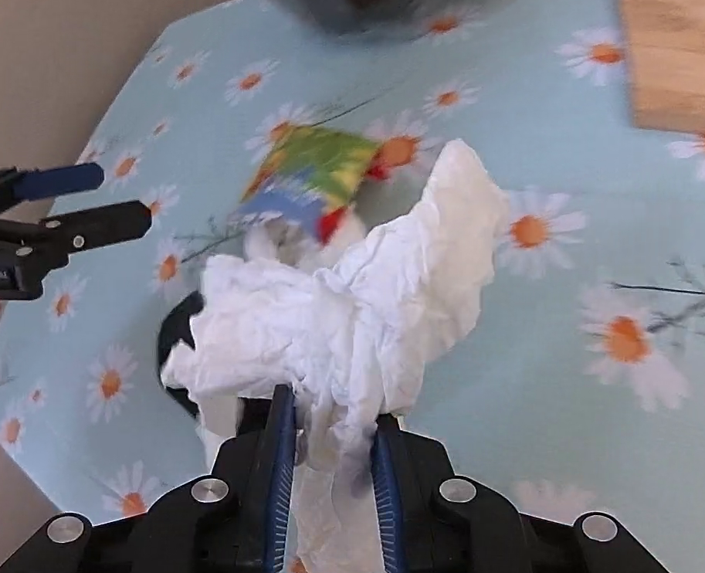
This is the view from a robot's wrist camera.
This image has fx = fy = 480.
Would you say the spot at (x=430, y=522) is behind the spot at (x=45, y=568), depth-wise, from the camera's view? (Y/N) Y
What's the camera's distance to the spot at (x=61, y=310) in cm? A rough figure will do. 39
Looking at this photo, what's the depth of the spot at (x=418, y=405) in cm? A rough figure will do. 22
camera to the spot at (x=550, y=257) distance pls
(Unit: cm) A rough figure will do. 22
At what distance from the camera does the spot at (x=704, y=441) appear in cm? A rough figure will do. 15
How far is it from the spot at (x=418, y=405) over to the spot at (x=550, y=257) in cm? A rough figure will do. 10
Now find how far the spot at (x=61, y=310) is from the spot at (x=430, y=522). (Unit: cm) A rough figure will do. 43
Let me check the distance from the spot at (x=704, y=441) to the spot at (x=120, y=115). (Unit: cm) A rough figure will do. 63
